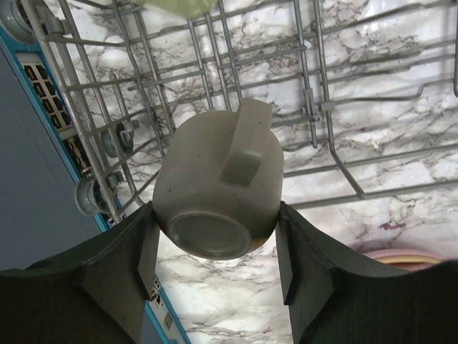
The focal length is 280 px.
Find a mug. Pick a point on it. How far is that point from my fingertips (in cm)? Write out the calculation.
Where the fingertips would meet: at (218, 211), depth ≈ 14.9 cm
Mug: at (217, 196), depth ≈ 11.2 cm
Forward = object depth − fingertip depth = 11.2 − 14.9 = -3.7 cm
Right of the fingertips ≈ 0.1 cm
Down from the fingertips ≈ -1.0 cm
Straight-line distance = √(forward² + right² + down²) = √((-3.7)² + 0.1² + (-1.0)²) = 3.8 cm
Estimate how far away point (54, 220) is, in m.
0.269
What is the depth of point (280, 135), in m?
0.261
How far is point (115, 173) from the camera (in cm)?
20.4
